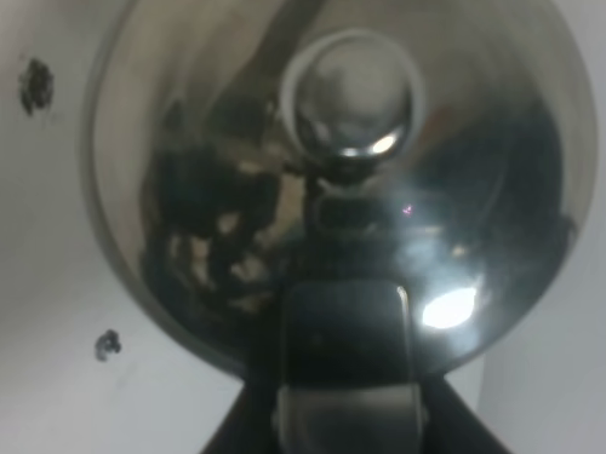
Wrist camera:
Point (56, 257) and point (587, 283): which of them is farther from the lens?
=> point (587, 283)
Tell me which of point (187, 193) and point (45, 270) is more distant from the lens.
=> point (45, 270)
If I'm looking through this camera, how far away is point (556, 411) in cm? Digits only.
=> 60.7
